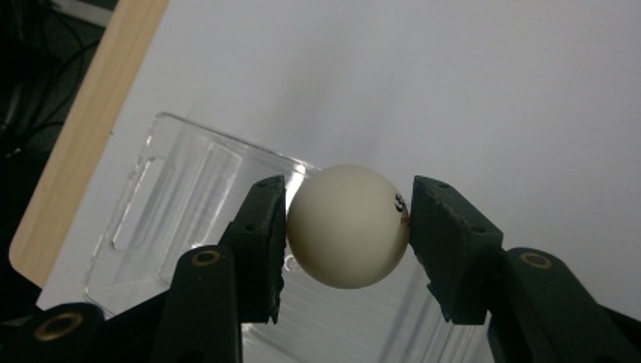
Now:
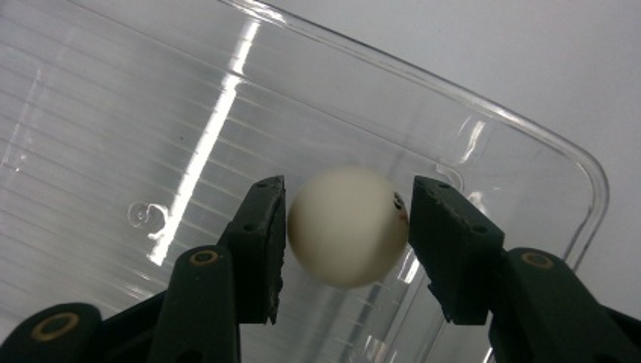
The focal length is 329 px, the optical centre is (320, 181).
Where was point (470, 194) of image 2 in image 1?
hidden
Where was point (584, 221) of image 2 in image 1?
hidden
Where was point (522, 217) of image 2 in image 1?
hidden
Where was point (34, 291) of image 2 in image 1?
hidden
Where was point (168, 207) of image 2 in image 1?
hidden
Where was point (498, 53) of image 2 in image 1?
[489, 172]
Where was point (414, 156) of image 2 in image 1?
hidden
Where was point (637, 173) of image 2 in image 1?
[588, 242]
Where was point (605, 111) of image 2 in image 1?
[561, 204]
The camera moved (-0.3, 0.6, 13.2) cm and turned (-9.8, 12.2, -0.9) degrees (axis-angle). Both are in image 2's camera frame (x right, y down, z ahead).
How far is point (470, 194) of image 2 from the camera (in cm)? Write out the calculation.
Match in image 1: hidden, so can't triangulate
Estimated depth ≈ 15.3 cm
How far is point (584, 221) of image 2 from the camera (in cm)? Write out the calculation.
Match in image 1: hidden, so can't triangulate
Estimated depth ≈ 15.2 cm
